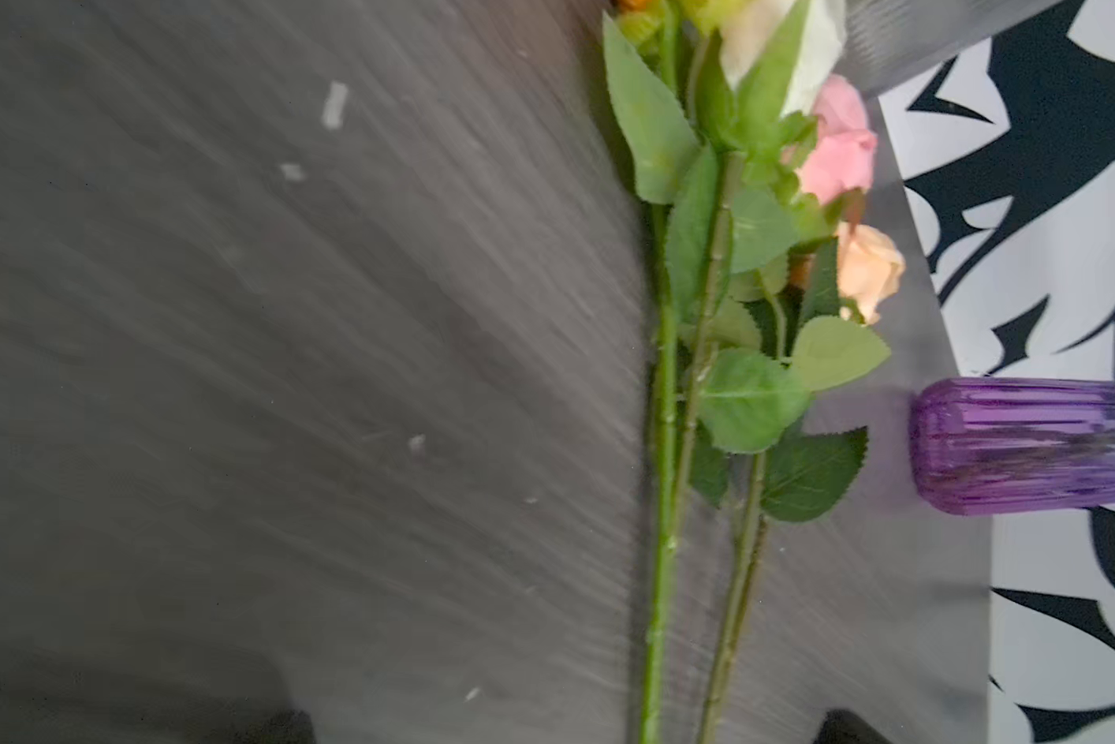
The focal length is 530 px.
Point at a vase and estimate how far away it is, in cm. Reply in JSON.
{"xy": [1019, 445], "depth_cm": 38.8}
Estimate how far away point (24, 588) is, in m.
0.07
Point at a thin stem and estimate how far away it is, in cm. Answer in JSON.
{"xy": [751, 530], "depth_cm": 20.7}
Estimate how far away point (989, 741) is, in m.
0.68
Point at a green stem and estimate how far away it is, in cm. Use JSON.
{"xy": [704, 353], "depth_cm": 17.8}
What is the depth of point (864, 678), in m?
0.33
